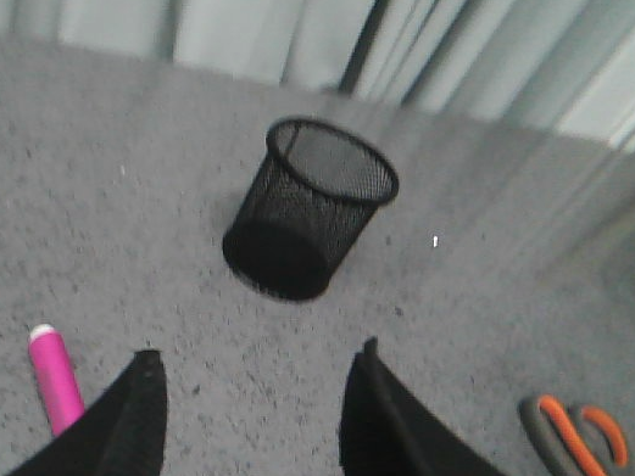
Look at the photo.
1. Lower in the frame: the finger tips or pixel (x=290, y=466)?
Pixel (x=290, y=466).
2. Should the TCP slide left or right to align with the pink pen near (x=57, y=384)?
Left.
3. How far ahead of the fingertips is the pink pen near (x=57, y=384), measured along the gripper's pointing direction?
13.8 centimeters.
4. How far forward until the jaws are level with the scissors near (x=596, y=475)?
19.5 centimeters.
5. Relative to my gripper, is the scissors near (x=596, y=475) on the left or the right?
Right.
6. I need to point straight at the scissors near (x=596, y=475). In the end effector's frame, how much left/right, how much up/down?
21.0 centimeters to the right, then 20.5 centimeters down.
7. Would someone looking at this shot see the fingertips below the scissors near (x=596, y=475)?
No.
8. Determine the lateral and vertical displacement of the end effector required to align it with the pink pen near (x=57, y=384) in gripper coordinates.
9.1 centimeters to the left, then 9.5 centimeters down.
